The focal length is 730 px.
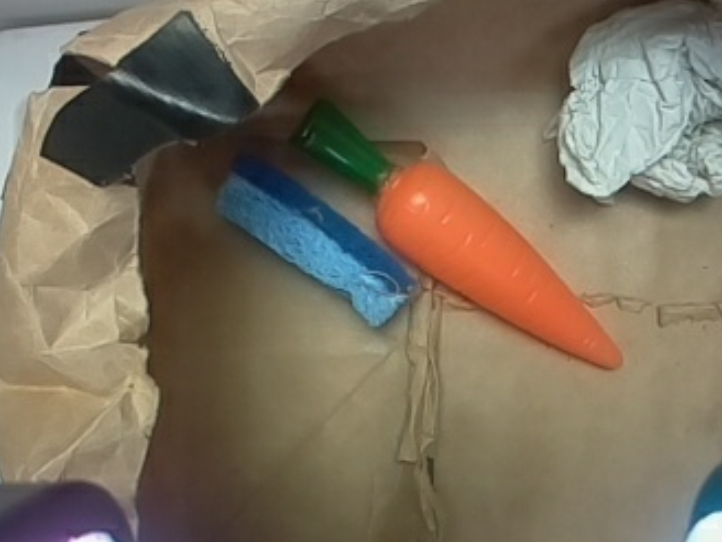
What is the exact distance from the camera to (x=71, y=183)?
13.6 cm

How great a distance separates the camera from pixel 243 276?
24.7 cm

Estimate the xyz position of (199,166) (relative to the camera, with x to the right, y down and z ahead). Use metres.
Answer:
(-0.054, -0.035, 0.241)

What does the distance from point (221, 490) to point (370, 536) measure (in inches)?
2.10

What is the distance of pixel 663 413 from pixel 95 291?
0.184m

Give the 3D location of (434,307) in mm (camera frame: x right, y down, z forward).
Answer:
(24, 12, 241)

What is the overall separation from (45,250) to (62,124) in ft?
0.078

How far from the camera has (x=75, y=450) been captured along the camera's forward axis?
0.470 ft

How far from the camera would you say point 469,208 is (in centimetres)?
21.9

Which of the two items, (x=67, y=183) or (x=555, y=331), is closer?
(x=67, y=183)

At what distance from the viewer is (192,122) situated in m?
0.141

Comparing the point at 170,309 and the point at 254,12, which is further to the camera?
the point at 170,309

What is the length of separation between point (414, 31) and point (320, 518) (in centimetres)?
16.2

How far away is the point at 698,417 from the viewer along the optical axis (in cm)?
23.7

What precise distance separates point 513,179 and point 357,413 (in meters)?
0.094

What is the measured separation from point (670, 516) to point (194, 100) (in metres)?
0.203

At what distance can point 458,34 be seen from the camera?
8.90 inches

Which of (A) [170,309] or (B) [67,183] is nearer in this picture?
(B) [67,183]

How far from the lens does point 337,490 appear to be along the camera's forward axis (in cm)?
24.4

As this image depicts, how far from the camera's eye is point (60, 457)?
14.3 cm

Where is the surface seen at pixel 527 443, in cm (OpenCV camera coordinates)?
(5.5, 5.8, 24.1)
